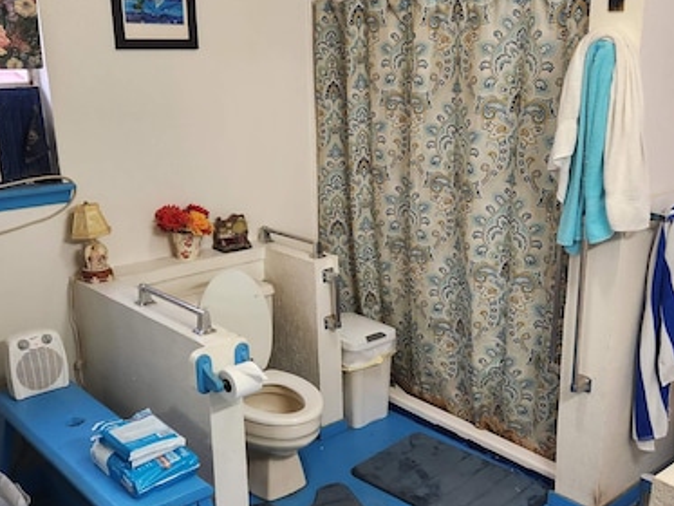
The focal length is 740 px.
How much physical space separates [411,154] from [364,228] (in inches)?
17.7

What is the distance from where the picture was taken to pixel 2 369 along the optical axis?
263cm

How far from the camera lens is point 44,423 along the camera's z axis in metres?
2.30

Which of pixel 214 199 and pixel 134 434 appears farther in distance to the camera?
pixel 214 199

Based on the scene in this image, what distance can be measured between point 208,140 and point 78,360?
987mm

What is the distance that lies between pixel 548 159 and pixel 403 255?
0.87 metres

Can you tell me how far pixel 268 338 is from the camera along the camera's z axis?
2951mm

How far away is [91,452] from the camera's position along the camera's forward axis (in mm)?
2088

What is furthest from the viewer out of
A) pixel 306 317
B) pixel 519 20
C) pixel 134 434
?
pixel 306 317

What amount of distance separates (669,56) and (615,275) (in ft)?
2.18

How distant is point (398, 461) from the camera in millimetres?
2871

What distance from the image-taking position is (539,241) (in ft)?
8.51

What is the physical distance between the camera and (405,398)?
10.7 feet

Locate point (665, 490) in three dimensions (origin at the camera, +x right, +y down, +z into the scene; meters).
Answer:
(0.63, 0.46, 1.40)

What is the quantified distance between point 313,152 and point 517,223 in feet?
3.55

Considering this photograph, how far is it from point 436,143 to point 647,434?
128cm

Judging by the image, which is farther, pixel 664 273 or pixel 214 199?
pixel 214 199

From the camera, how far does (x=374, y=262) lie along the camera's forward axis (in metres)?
3.25

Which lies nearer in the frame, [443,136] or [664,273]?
[664,273]

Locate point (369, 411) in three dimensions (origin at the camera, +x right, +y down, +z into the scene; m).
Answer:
(0.14, 0.68, 3.18)

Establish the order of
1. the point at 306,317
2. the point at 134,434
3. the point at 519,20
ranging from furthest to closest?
1. the point at 306,317
2. the point at 519,20
3. the point at 134,434

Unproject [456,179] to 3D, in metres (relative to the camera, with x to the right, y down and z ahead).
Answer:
(0.46, -0.28, 2.83)

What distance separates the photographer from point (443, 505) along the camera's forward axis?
8.48 ft
